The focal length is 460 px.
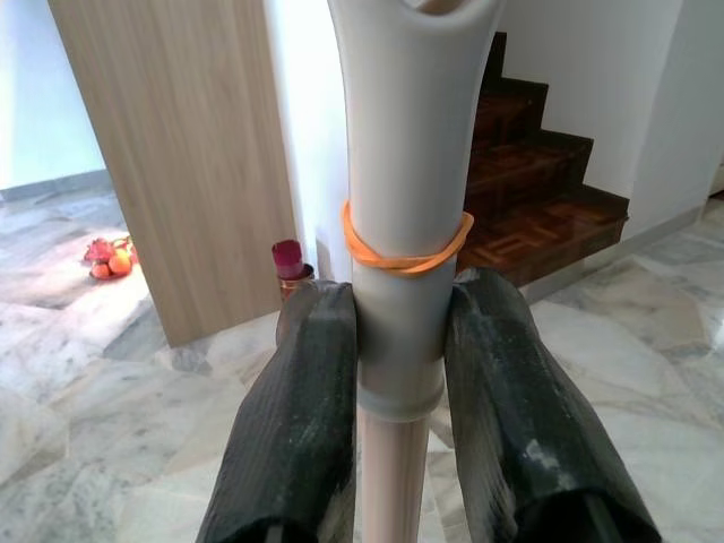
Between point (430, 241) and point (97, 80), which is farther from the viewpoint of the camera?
point (97, 80)

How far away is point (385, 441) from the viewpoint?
11.1cm

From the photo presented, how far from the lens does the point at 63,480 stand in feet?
3.41

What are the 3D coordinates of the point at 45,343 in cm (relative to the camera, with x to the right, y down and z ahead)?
(-102.3, 23.0, 145.7)

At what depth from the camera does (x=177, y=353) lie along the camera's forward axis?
4.543ft

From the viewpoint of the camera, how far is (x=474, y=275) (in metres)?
0.10

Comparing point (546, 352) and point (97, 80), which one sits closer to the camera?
point (546, 352)

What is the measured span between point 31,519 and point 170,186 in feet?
2.69

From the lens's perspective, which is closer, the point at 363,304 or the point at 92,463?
the point at 363,304

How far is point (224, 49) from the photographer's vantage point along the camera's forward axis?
3.836 ft

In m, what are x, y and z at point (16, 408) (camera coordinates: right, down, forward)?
(-0.939, 0.370, 1.227)

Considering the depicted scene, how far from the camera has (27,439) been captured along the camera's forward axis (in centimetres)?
113.7

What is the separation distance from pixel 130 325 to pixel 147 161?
616 millimetres

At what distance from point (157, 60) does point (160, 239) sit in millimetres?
459

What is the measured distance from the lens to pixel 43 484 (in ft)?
3.38

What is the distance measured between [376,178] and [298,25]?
1.16m

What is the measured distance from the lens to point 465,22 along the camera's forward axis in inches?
2.38
